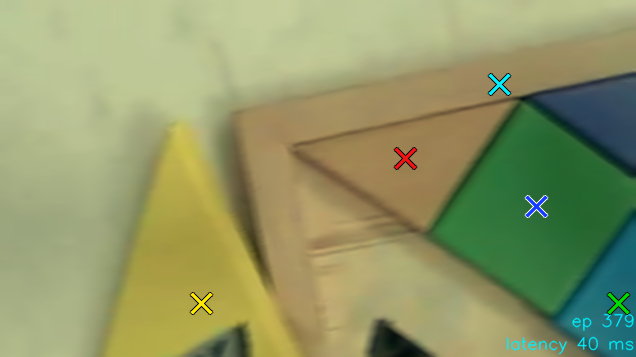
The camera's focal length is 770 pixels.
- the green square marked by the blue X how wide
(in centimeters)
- About 3.4 cm
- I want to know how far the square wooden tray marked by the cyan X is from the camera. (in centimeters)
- About 16.2 cm
